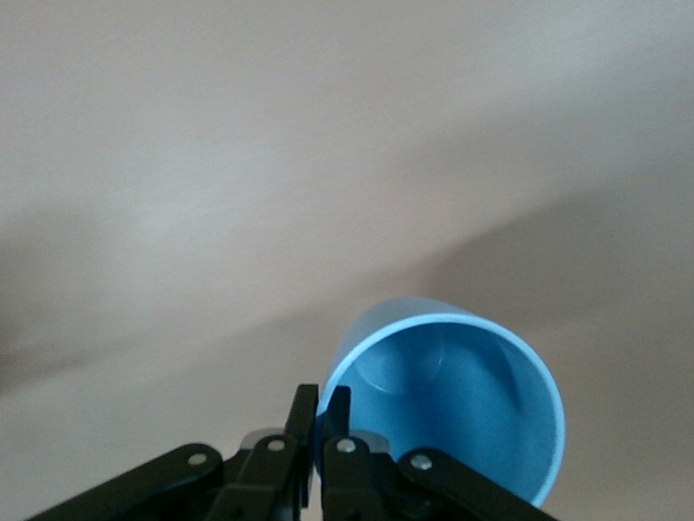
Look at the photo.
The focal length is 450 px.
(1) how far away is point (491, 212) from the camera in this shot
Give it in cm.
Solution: Approx. 30.7 cm
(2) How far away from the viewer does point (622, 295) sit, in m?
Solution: Approx. 0.313 m
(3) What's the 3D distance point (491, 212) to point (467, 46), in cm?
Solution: Approx. 10.9 cm
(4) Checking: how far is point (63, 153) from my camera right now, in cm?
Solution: Approx. 31.8 cm
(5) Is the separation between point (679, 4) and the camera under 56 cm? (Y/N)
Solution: Y
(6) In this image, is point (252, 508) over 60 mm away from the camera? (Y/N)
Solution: Y
